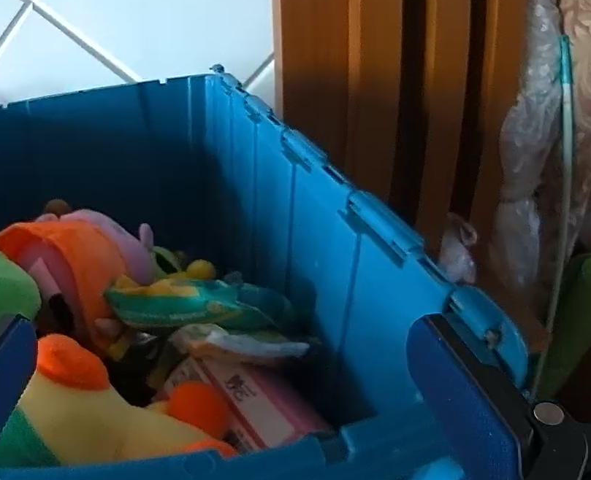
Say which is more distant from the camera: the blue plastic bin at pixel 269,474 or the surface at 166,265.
The surface at 166,265
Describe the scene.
A blue plastic bin holds colorful plush toys, a teal and yellow packet and a pink and white box. Behind it are a pale tiled surface, brown slatted wood and some clear plastic wrapping. Blue-padded gripper fingers show at the edges of the photo.
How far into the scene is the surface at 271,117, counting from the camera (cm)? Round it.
39cm
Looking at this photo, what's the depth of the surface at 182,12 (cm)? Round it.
70cm
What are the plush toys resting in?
They are resting in a blue plastic bin.
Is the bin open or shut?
The bin is open at the top.
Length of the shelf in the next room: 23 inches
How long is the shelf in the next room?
The shelf in the next room is 23 inches long.
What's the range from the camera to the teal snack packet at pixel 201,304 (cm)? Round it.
29cm
